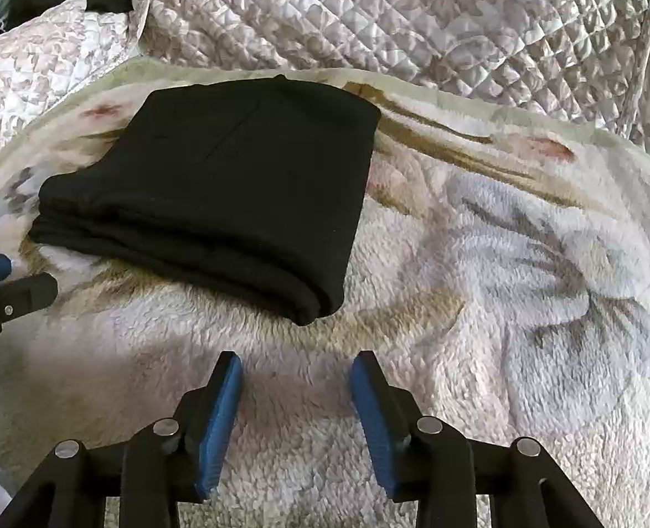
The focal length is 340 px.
The surface at (254, 490) — depth? (in inches) Just the number.
3.5
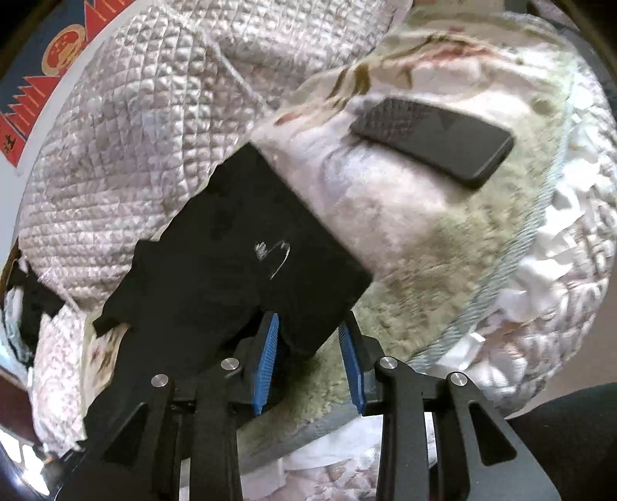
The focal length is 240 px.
The surface at (424, 298) — depth? (in inches) Just the number.
4.8
